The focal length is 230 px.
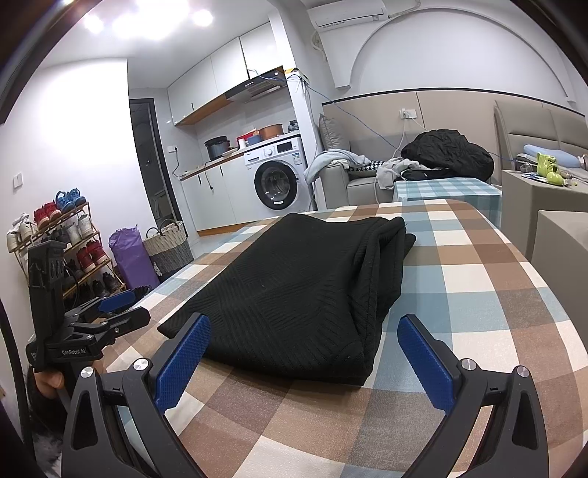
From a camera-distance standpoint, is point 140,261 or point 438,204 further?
point 140,261

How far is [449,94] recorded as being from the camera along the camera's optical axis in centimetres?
162.6

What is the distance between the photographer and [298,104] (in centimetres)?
177.5

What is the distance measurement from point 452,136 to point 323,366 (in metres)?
2.14

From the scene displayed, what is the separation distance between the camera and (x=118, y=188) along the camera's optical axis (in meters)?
1.51

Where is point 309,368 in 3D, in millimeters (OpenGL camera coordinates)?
(5, -93, -167)

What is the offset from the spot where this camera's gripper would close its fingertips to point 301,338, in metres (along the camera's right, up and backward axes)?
(-0.003, -0.043, -0.073)

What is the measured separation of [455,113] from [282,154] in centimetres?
206.5

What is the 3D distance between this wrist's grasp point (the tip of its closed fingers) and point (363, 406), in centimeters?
9.5

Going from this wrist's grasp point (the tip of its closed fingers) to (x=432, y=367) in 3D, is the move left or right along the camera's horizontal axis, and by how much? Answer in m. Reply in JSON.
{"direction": "right", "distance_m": 0.051}

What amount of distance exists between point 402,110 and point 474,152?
1.02 meters

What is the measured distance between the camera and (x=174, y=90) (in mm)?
2203

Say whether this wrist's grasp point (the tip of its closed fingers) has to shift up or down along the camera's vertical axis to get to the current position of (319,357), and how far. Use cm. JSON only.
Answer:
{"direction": "down", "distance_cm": 4.8}

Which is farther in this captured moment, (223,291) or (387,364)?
(223,291)

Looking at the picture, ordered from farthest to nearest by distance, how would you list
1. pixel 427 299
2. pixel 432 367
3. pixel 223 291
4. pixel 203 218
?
pixel 203 218 > pixel 223 291 > pixel 427 299 > pixel 432 367

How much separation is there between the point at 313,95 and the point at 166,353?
2409 millimetres

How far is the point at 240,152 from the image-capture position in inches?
94.01

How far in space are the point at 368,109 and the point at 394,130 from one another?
1.207 ft

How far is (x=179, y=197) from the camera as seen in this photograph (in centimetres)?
296.4

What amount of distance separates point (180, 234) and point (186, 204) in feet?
5.71

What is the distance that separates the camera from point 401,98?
184.3cm

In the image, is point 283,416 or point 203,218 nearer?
point 283,416

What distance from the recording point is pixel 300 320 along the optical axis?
8.98 inches

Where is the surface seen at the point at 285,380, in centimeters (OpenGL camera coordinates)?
(-1.7, -11.7, -18.5)

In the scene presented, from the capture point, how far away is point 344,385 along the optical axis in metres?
0.16

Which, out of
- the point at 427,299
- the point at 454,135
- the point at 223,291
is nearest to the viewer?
the point at 427,299

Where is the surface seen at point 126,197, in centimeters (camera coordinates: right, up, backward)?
(-169.0, 54.8, -160.6)
